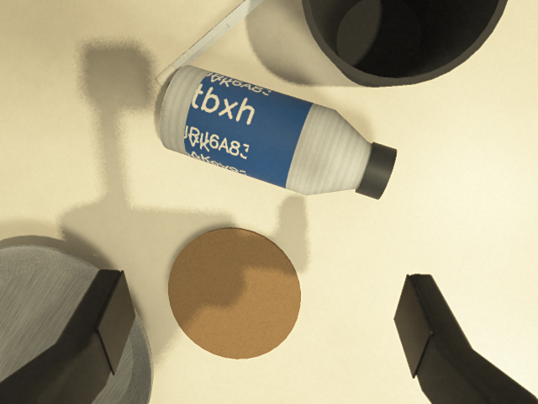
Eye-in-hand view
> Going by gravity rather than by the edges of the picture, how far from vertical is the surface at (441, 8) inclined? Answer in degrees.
8°.
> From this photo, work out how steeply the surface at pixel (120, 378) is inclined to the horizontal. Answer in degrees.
0°.
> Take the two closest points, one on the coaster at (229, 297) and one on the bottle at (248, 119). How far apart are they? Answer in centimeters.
4.2 cm.
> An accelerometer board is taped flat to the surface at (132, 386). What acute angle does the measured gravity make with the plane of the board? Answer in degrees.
70°.
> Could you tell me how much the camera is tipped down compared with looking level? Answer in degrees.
78°.
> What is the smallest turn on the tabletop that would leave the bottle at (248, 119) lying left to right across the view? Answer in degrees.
18°.
